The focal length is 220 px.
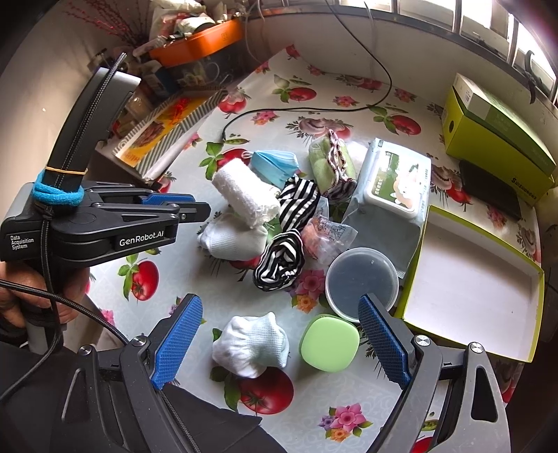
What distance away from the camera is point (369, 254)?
19.0 centimetres

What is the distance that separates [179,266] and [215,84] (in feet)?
1.780

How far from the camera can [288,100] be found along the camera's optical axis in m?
0.419

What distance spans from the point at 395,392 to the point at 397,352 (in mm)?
193

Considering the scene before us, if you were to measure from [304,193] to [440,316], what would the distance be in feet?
0.777

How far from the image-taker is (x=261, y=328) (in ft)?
0.674

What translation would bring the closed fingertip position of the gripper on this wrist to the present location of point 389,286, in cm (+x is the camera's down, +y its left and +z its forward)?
(0.9, -10.1, 4.6)

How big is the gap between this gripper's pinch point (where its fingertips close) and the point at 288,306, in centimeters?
12.3

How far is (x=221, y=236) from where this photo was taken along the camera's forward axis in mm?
242

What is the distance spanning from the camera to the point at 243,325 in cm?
21.3

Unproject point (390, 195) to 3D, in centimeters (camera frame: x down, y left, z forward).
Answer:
(-4.4, -11.9, 20.4)

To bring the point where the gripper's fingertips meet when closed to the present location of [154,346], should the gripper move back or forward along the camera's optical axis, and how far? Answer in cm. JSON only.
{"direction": "back", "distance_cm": 6.1}

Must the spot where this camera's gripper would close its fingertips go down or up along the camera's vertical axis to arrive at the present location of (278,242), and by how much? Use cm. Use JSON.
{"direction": "up", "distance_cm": 3.0}

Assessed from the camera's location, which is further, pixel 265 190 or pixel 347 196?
pixel 347 196

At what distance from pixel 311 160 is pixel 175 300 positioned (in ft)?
0.942

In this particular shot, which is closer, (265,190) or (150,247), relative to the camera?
(150,247)

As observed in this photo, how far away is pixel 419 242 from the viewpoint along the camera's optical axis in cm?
19.4

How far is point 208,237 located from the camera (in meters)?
0.246

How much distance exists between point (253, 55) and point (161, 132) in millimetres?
353

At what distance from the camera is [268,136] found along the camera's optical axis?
1.222ft

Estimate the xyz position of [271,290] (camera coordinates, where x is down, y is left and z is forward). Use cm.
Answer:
(6.5, 0.8, 25.4)

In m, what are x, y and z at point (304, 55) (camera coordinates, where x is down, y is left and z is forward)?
(-0.504, -0.071, 0.434)

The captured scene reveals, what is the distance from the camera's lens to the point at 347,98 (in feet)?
1.301

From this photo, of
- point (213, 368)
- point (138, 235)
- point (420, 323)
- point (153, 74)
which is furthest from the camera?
point (153, 74)

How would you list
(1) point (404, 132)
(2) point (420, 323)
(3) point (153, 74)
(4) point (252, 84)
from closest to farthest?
(2) point (420, 323)
(1) point (404, 132)
(4) point (252, 84)
(3) point (153, 74)

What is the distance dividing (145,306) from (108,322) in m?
0.105

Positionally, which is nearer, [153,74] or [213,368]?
[213,368]
